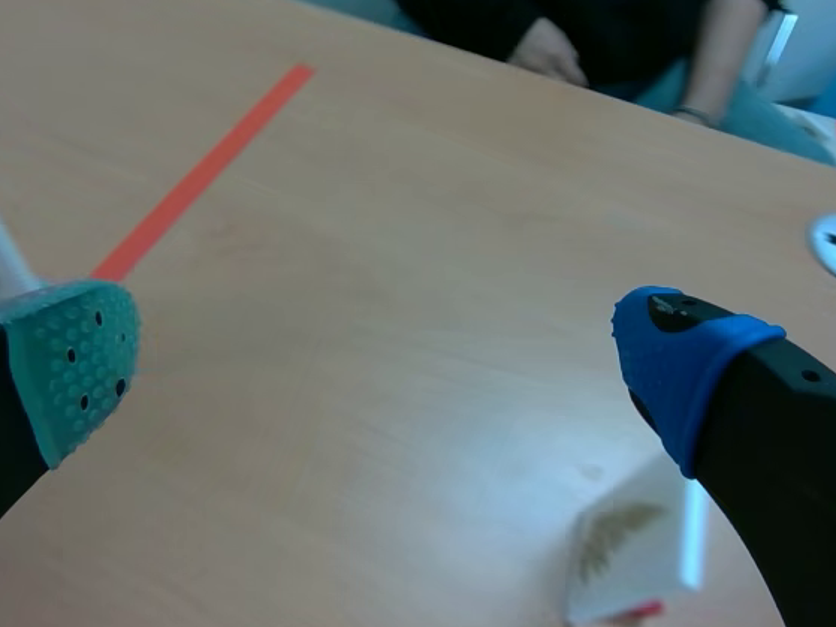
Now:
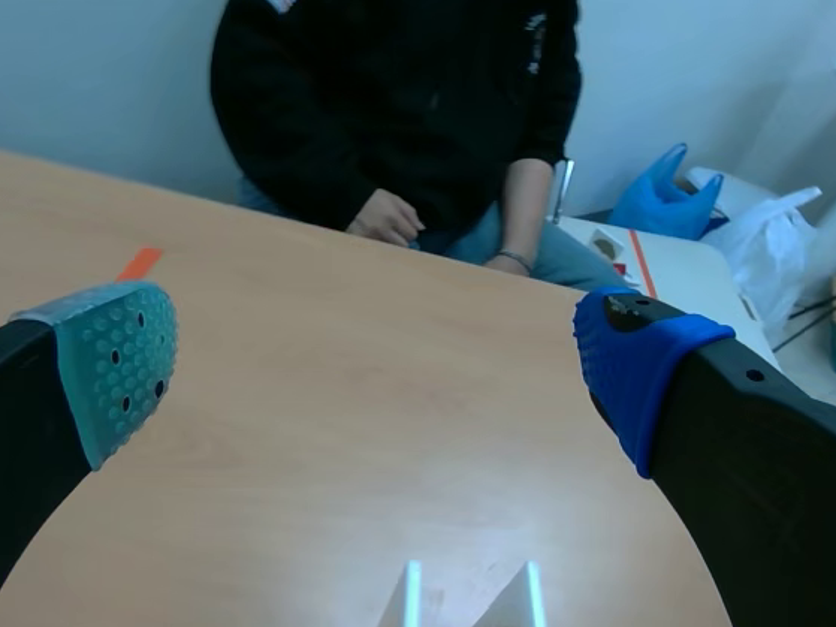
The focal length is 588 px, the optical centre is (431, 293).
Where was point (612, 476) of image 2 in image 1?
hidden
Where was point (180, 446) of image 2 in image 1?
[317, 273]
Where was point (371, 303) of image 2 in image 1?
[536, 144]
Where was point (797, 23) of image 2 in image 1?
out of view
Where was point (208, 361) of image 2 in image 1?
[351, 189]
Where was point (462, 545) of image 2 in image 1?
[625, 422]
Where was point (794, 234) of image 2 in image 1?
out of view
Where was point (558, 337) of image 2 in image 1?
[763, 204]
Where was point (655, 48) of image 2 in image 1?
out of view
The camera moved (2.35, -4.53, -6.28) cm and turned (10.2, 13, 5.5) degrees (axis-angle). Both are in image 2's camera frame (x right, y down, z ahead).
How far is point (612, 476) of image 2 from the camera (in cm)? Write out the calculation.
Same point in image 1: hidden, so can't triangulate
Estimated depth ≈ 46.2 cm
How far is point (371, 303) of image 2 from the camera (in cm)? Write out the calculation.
Same point in image 1: (536, 144)
Lens distortion: small
Without the rotation = (536, 144) rotated by (-10.2, -13, -5.5) degrees = (391, 250)
Parallax in y = 250 − 303 = -53 px
Pixels from centre = 250 − 293 = -43 px
Depth = (focal length × move down − pixels from centre × move ahead) ÷ parallax = (588 × (-4.53) − (-43) × (-6.28)) ÷ (-53) = (-2663.64 − 270.04) ÷ (-53) = -2933.68 ÷ (-53) = 55.4 cm
